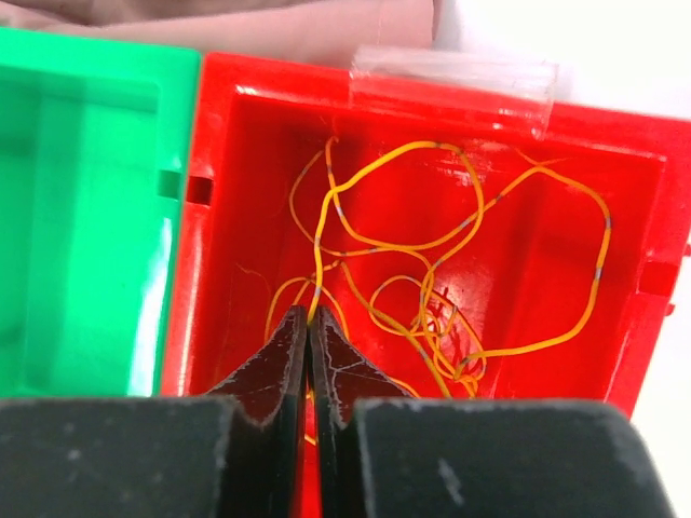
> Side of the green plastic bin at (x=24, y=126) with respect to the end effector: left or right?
Left.
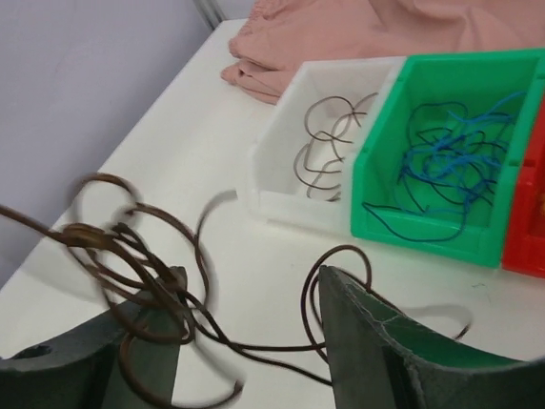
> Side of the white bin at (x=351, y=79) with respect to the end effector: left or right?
Right.
